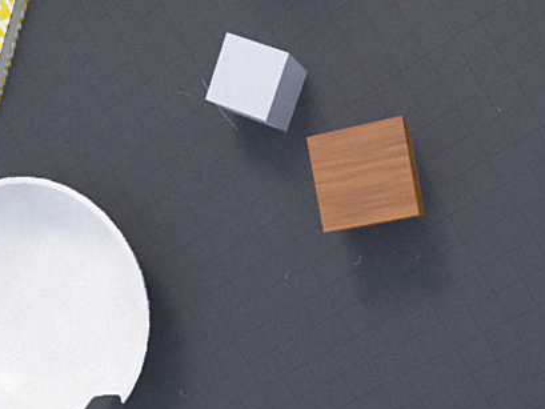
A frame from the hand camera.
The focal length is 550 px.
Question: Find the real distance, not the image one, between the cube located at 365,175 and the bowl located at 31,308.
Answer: 22.8 centimeters

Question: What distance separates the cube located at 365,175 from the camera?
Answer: 24.6 centimeters

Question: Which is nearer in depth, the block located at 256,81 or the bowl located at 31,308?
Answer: the block

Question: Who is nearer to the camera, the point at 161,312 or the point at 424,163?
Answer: the point at 424,163

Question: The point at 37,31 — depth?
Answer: 35.7 centimeters

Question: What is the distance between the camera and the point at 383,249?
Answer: 28.5 centimeters

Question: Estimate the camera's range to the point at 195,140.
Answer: 32.2 centimeters

